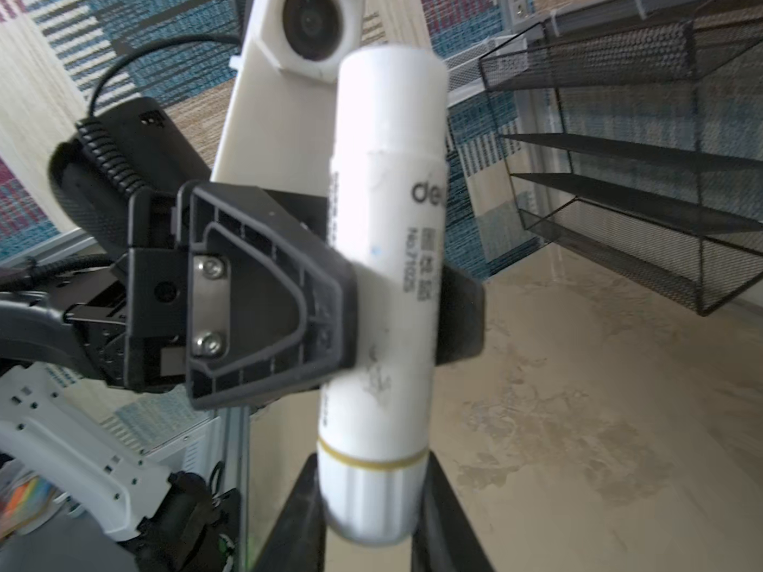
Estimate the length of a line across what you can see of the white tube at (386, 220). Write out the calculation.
True size ≈ 9.0 cm
Opposite edges: (371, 545), (395, 44)
Size in pixels = √((395 − 371)² + (545 − 44)²) = 502 px
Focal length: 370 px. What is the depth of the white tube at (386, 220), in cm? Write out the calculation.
Distance = focal length × true size ÷ size in pixels = 370 × 9.0 ÷ 502 = 6.6 cm
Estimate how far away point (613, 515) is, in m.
0.362
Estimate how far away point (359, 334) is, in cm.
7.0
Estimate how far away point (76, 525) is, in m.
0.632
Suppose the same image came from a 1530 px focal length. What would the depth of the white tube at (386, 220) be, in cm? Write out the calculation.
Distance = focal length × true size ÷ size in pixels = 1530 × 9.0 ÷ 502 = 27.4 cm
